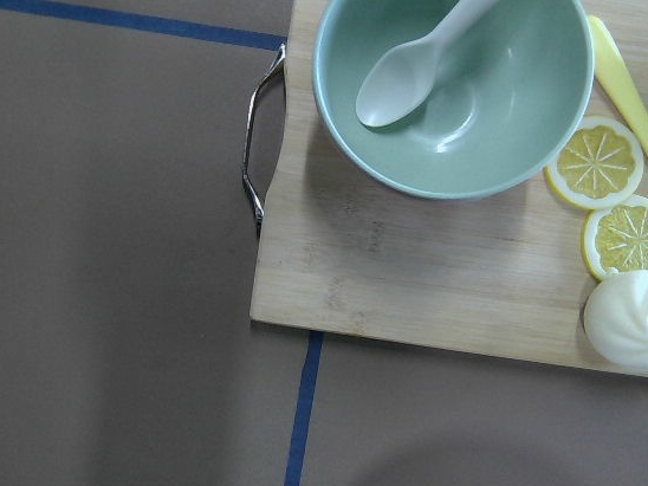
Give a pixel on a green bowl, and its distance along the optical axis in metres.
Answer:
(451, 81), 0.330 metres

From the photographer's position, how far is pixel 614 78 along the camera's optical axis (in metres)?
0.349

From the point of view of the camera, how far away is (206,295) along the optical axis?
1.143 ft

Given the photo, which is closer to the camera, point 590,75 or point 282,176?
point 590,75

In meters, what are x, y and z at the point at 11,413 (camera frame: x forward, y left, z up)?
(0.344, 0.201, -0.109)

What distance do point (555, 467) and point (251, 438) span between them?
0.195 meters

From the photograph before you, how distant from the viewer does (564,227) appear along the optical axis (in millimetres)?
348

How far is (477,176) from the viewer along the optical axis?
0.956 ft

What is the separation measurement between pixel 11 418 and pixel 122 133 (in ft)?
0.646

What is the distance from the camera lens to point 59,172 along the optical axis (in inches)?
13.76

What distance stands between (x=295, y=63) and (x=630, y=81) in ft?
0.693

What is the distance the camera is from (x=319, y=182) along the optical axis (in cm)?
34.3

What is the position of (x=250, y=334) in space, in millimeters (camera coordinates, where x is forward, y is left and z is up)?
(348, 47, -58)

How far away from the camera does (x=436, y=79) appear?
0.328 meters

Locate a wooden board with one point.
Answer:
(428, 280)

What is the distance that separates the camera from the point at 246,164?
35.1 centimetres

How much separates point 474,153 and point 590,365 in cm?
15.6

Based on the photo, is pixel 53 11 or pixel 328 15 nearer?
pixel 328 15
